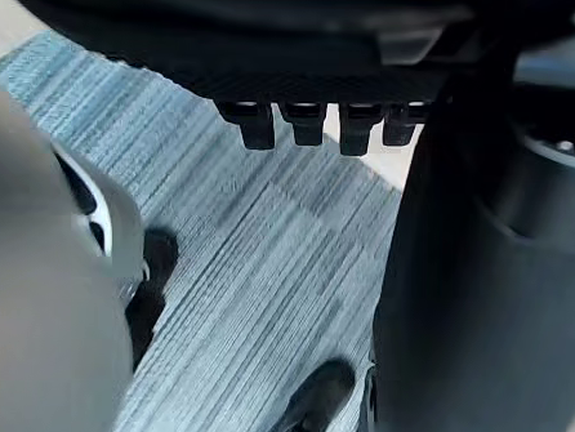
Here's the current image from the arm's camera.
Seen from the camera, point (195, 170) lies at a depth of 57 cm.
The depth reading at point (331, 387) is 55 cm.
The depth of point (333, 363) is 57 cm.
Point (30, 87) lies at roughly 55 cm from the camera.
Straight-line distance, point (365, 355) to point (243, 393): 19 cm.
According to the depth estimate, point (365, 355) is 58 cm from the camera.
